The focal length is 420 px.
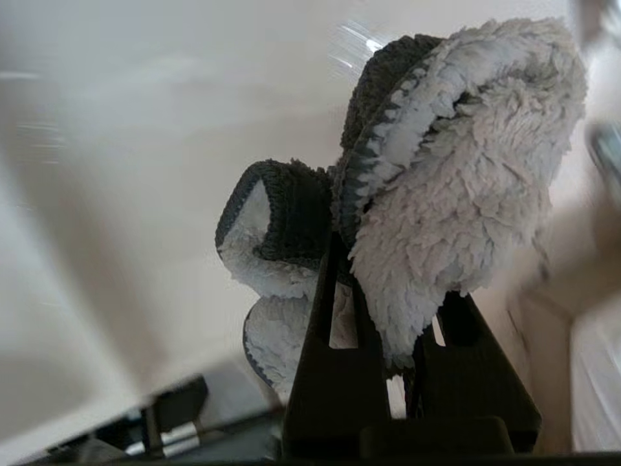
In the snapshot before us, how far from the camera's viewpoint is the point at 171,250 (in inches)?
11.31

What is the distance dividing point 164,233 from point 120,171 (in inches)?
1.83

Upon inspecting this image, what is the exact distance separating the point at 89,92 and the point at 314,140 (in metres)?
0.14

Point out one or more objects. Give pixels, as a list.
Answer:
- towel [452,193]

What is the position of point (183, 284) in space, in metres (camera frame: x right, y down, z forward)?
(-0.087, 0.036, 0.296)

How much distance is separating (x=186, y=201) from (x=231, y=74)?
0.282 ft

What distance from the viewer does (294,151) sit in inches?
11.20

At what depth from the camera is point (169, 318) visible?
30.1cm

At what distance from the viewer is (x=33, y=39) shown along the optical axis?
239 mm

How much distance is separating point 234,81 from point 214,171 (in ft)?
0.19

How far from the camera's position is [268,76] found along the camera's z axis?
0.27 m

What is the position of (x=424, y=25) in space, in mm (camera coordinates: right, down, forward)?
(78, -144, 282)

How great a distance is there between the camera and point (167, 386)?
0.32m

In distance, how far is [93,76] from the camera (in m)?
0.25

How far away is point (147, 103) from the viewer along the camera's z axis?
259mm
